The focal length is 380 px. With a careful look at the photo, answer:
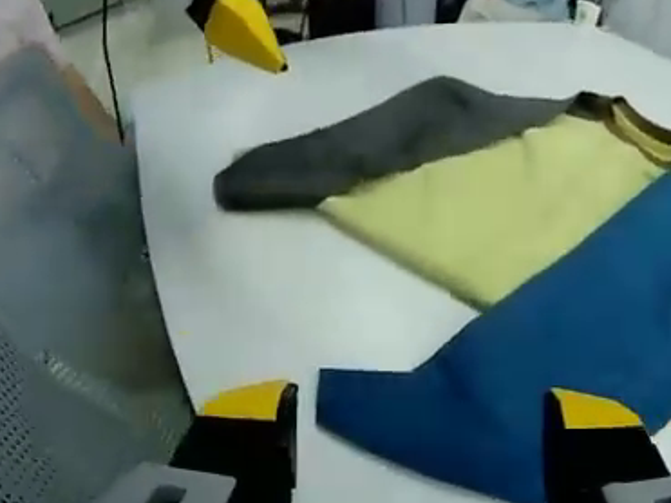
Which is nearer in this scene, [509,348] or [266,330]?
[509,348]

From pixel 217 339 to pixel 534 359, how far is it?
6.39 inches

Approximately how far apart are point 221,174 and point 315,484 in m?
0.222

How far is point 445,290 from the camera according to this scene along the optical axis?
0.208 metres

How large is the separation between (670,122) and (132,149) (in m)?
0.677

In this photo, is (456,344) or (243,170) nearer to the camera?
(456,344)

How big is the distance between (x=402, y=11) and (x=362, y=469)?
2.419 m

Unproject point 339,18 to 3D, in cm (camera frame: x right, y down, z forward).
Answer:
(-4.0, -157.8, 228.4)

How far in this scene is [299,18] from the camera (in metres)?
3.349

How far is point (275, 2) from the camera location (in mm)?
3799

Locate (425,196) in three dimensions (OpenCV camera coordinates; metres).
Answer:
(0.063, -0.038, 0.260)

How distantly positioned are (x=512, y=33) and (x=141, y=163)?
0.700 m

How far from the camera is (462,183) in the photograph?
269 millimetres

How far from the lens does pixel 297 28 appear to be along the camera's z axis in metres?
3.140

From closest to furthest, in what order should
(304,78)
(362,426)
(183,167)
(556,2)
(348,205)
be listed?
(362,426), (348,205), (183,167), (304,78), (556,2)

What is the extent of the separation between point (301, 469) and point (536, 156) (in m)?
0.295

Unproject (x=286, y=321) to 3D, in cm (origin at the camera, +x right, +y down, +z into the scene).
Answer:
(-2.7, 3.7, 20.2)

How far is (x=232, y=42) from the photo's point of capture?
0.539 feet

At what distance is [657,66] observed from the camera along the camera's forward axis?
0.564 m

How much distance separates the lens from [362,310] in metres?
0.203

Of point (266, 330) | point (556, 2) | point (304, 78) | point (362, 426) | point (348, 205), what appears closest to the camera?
point (362, 426)

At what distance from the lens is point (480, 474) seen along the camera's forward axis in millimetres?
133

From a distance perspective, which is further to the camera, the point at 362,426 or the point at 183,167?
the point at 183,167
